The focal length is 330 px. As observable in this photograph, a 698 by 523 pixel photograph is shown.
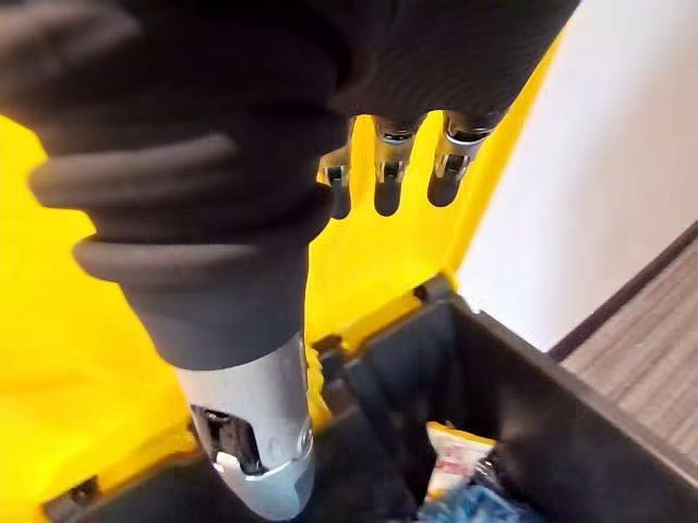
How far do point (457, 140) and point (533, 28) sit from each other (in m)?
0.06

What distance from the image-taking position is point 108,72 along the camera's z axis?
0.04 meters

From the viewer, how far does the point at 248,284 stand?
0.205 ft

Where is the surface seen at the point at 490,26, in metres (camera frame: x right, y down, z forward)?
(0.029, -0.048, 0.064)

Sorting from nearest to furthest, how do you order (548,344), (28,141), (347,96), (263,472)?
1. (347,96)
2. (263,472)
3. (28,141)
4. (548,344)

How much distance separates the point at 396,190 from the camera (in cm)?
17.0

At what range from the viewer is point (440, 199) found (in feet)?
0.53

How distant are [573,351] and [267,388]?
0.79 metres

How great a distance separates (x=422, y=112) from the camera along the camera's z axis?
0.09m

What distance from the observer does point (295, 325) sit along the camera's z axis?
0.08 m

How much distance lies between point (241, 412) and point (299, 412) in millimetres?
23

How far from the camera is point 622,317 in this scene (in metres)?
0.71

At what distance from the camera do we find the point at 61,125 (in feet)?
0.14

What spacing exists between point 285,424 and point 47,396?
185mm

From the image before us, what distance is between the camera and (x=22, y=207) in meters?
0.15

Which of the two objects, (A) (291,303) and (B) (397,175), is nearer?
(A) (291,303)

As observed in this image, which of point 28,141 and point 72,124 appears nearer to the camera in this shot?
point 72,124

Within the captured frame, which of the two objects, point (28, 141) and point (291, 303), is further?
point (28, 141)

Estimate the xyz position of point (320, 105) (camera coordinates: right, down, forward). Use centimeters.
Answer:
(-0.3, -2.8, 5.5)

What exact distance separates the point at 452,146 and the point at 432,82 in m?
0.06

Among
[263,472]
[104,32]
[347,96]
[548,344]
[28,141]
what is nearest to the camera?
[104,32]

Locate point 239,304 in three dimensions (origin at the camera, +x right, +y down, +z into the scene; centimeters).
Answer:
(-2.0, 0.6, 6.5)

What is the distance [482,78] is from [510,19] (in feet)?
0.06
